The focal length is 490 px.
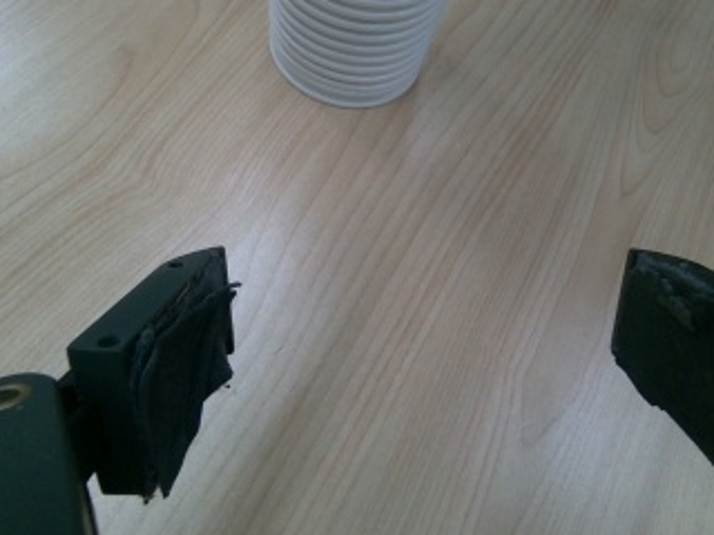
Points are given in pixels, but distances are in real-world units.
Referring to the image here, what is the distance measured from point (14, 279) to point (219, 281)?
0.391 ft

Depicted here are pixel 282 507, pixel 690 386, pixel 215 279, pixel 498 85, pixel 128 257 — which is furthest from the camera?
pixel 498 85

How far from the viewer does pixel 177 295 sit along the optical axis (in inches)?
3.16

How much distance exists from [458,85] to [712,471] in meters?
0.20

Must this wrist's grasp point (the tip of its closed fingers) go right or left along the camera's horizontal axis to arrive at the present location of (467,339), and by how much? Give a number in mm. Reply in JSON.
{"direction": "right", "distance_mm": 29}

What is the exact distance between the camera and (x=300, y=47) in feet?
0.65

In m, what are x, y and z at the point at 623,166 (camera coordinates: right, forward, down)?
(0.130, 0.230, -0.049)

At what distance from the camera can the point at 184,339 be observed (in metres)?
0.08

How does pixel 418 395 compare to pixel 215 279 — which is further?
pixel 418 395

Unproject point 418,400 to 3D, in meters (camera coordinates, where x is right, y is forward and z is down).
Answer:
(0.022, 0.176, 0.048)

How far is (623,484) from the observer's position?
174mm

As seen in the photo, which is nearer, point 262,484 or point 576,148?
point 262,484

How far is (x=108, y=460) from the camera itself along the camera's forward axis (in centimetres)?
7.1

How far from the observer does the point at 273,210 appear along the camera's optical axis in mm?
195

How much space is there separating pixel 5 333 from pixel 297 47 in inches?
5.88

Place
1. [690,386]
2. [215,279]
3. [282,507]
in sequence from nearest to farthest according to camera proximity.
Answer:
[690,386]
[215,279]
[282,507]

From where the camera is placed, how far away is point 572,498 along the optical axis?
0.17 metres

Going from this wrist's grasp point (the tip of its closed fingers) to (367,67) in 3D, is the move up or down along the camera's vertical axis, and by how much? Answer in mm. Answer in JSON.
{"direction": "up", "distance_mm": 90}

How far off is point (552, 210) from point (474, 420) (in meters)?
0.10

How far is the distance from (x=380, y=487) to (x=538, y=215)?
13.1cm

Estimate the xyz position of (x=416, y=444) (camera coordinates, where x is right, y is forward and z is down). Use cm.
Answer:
(2.1, 17.0, 6.2)

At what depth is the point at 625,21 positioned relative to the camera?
26.9cm

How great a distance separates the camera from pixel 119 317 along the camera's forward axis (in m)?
0.07

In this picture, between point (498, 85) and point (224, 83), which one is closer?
point (224, 83)

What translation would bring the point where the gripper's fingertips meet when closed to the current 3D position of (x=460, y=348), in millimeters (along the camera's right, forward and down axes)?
(26, 72, 24)

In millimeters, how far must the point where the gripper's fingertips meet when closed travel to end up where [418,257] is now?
85

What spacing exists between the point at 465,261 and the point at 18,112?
0.19 meters
